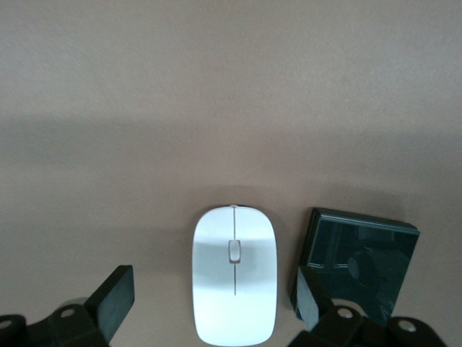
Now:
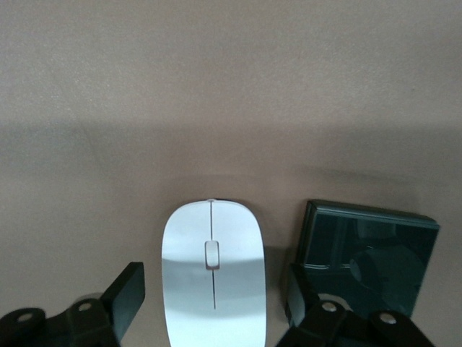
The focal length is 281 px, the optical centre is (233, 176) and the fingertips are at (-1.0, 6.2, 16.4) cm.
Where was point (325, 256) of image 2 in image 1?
[325, 256]
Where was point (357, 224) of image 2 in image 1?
[353, 229]
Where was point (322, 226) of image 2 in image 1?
[324, 231]
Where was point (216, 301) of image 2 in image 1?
[236, 289]
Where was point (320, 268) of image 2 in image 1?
[318, 267]
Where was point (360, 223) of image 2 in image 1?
[357, 229]
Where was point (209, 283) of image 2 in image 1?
[231, 274]
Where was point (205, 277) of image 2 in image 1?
[228, 270]
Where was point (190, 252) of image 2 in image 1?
[217, 249]
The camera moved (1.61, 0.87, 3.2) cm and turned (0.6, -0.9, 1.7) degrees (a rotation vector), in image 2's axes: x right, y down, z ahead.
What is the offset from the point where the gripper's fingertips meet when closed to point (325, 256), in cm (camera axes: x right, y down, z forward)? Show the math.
Match in image 1: (325, 256)
Lens distortion: small
Without the rotation = (325, 256) rotated by (-0.6, 0.9, -1.7) degrees = (333, 257)
Shift in x = 333 - 325 = 8 px, too small to triangulate
Depth ~ 15.9 cm
Right of the camera = (x - centre x) * depth / focal length = (325 - 233) * 15.9 / 281 = 5.2 cm
Down from the camera = (y - centre y) * depth / focal length = (256 - 176) * 15.9 / 281 = 4.5 cm
From the fingertips = (right, down, depth) - fingertips = (5.2, 4.5, 15.9) - (-1.0, 6.2, 16.4) = (6.2, -1.7, -0.5) cm
Between the fingers? no
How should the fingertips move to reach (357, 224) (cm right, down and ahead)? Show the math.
Match in image 1: (353, 229)
Lens distortion: small
Without the rotation = (353, 229) rotated by (-0.6, 0.9, -1.7) degrees = (360, 229)
Shift in y = 229 - 224 = 5 px, too small to triangulate
Depth ~ 15.6 cm
Right of the camera = (x - centre x) * depth / focal length = (357 - 233) * 15.6 / 281 = 6.9 cm
Down from the camera = (y - centre y) * depth / focal length = (224 - 176) * 15.6 / 281 = 2.7 cm
From the fingertips = (right, down, depth) - fingertips = (6.9, 2.7, 15.6) - (-1.0, 6.2, 16.4) = (7.9, -3.5, -0.8) cm
Between the fingers? no
